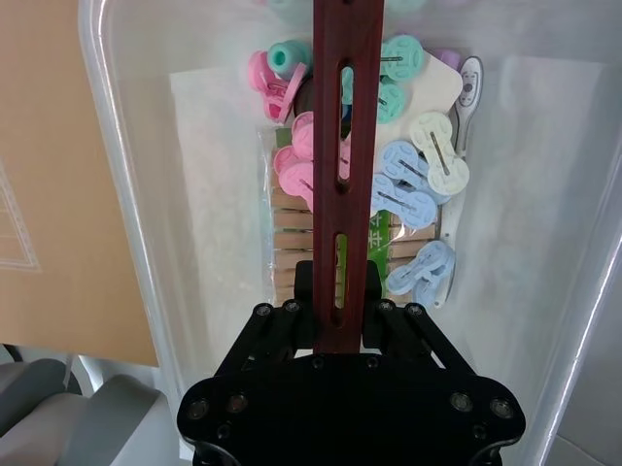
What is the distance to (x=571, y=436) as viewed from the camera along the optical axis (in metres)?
1.039

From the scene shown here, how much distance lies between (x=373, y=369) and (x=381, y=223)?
17.0 cm

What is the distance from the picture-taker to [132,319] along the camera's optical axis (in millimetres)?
474

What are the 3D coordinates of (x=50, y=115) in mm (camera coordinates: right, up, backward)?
(-257, 118, -375)

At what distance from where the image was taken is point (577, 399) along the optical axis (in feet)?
3.236

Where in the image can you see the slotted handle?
(349, 116)

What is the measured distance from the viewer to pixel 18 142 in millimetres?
395

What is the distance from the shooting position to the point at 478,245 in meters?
0.296

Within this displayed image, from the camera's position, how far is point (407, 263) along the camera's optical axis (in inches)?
11.62

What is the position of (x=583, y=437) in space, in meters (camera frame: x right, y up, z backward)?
(0.748, -0.555, -1.029)

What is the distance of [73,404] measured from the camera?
23.28 inches

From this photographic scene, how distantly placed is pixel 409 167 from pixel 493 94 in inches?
2.84

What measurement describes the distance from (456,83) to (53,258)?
1.552ft

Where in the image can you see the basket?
[126,194]

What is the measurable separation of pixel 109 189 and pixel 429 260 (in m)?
0.329

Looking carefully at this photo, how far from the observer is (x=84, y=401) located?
0.605 metres

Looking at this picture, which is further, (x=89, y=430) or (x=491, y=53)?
(x=89, y=430)

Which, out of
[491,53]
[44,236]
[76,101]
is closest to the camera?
[491,53]

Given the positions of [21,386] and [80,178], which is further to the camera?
[21,386]
